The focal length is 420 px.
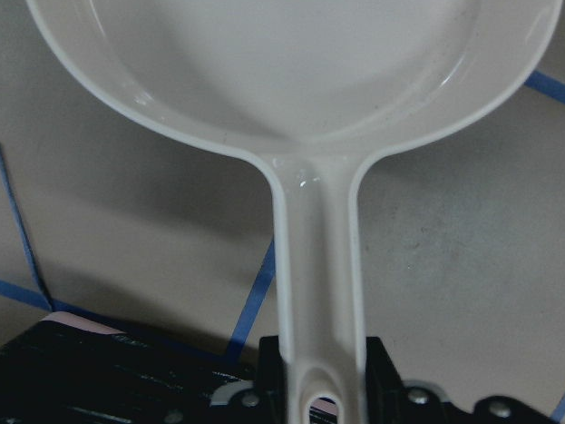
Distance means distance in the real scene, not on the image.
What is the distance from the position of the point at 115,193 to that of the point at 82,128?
0.04 meters

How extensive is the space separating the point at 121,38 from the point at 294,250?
0.13 meters

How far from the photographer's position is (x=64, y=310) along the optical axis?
0.871ft

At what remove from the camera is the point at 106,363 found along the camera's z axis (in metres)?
0.23

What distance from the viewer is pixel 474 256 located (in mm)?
268

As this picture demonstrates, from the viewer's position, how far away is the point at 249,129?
8.25 inches

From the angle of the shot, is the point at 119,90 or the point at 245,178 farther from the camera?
the point at 245,178

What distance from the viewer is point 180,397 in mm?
227

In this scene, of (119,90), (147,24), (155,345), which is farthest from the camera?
(155,345)

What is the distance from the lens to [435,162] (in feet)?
0.84

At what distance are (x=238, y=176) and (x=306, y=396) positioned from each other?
145mm

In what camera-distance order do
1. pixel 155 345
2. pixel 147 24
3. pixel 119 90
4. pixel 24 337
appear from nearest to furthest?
pixel 119 90
pixel 147 24
pixel 24 337
pixel 155 345

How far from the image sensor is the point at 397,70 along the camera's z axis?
8.35 inches

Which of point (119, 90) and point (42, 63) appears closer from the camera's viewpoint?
point (119, 90)

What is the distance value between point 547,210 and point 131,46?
258mm

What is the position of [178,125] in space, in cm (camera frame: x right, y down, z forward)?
(-4.4, -3.7, 18.0)

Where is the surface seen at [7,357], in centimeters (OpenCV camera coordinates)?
(-13.6, 7.2, 20.9)

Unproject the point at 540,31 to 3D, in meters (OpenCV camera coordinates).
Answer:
(0.102, -0.071, 0.165)

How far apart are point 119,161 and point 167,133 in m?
0.09

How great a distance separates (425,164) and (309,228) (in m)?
0.13

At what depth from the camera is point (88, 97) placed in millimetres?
240

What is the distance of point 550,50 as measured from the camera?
0.24 metres

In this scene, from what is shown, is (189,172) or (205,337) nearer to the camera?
(189,172)
